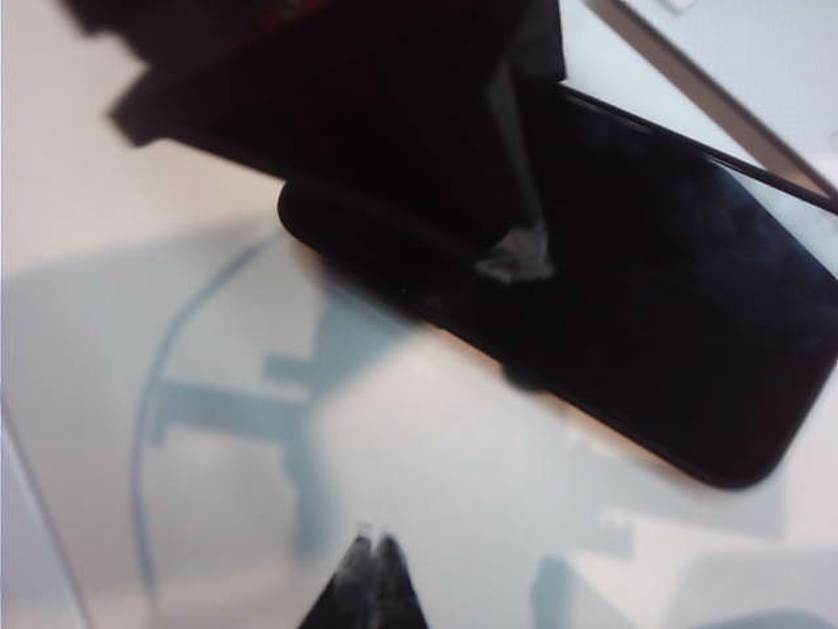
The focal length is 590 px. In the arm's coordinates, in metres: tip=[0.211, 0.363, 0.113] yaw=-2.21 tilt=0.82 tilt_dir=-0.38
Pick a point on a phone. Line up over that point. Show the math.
Phone: at (681, 329)
Where the gripper would land: (473, 505)
Gap right in the image ≈ 0.059 m
Gap up in the image ≈ 0.049 m
Image right, in the arm's axes = (cos(yaw), sin(yaw)) = (cos(-2.21), sin(-2.21)) = (-0.597, -0.803)
Image up, in the arm's axes = (-sin(yaw), cos(yaw)) = (0.803, -0.597)
Move = gap right × image right + gap up × image up = 0.059 × (-0.597, -0.803) + 0.049 × (0.803, -0.597) = (0.004, -0.077) m
New position = tip + move = (0.211, 0.363) + (0.004, -0.077) = (0.215, 0.286) m
Length of the move = √(0.004² + (-0.077)²) = 0.077 m
Lined up before the move (within 0.02 m)? 0.077 ≥ 0.02, so no
